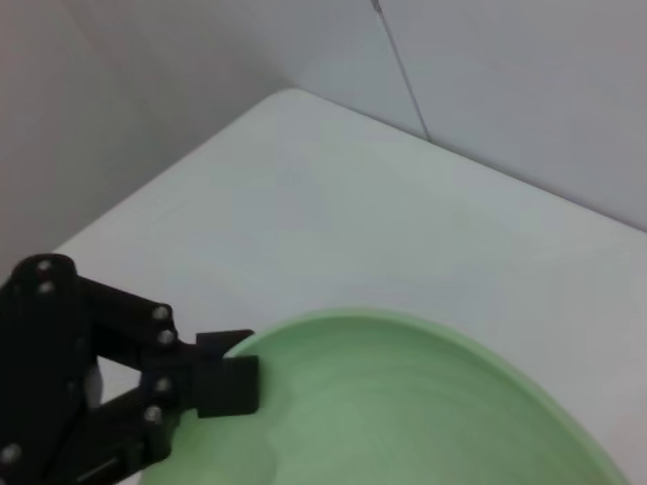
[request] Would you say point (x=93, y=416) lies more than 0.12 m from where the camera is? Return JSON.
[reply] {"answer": true}
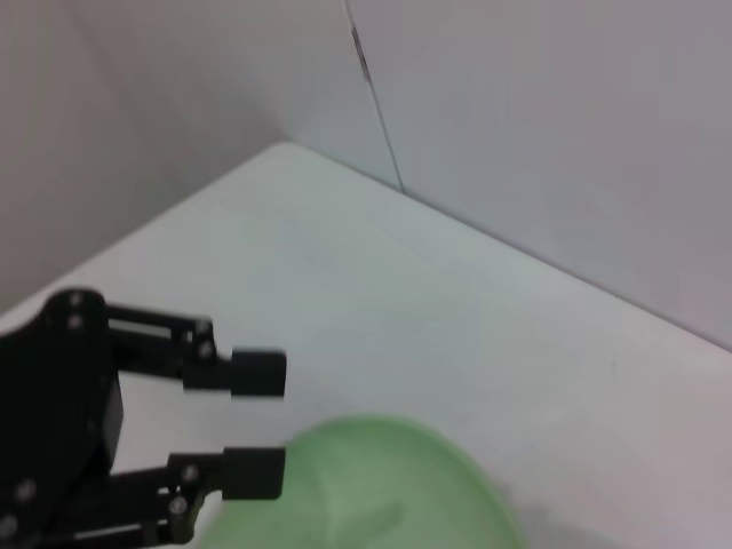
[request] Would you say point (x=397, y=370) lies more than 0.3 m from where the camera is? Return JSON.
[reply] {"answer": true}
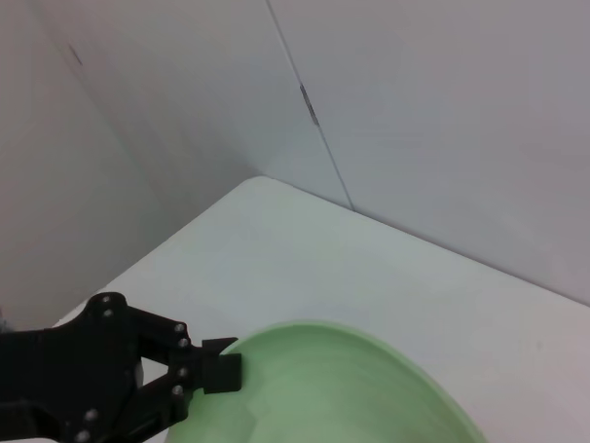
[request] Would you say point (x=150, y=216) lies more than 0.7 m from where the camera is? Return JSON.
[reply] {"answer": true}
